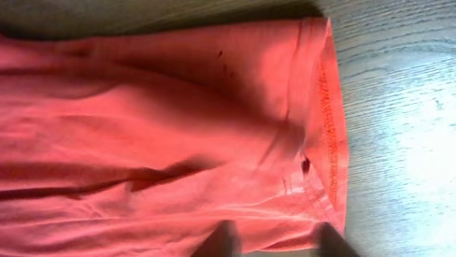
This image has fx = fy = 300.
Please report the left/right offset of the red fabric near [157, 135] from the gripper. Give it in centimetres. Round it. Format: JSON Count right as positive.
=> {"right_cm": -8}
Estimate the camera's range to the red fabric. Give it in centimetres. Round it. Format: JSON
=> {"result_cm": 20}
